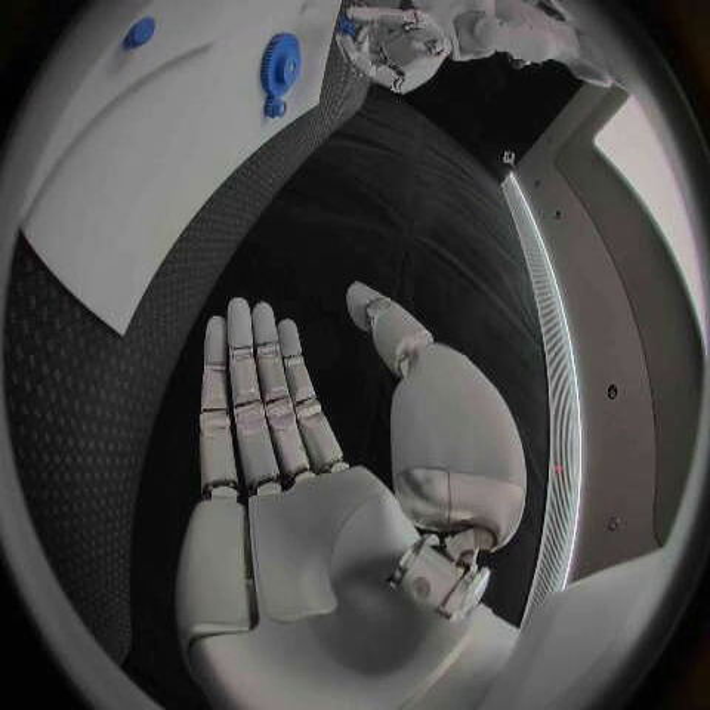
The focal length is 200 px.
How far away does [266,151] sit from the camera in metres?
0.20

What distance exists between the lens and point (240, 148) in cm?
14.7

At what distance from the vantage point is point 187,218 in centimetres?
12.7

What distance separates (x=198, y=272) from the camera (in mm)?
180

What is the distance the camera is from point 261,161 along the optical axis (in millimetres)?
197

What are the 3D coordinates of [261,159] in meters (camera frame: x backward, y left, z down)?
(-0.194, 0.114, -0.202)

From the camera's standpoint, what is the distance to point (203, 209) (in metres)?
0.14

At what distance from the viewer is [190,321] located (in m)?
0.19

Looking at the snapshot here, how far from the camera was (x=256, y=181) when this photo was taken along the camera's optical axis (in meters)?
0.21

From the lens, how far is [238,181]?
176 mm
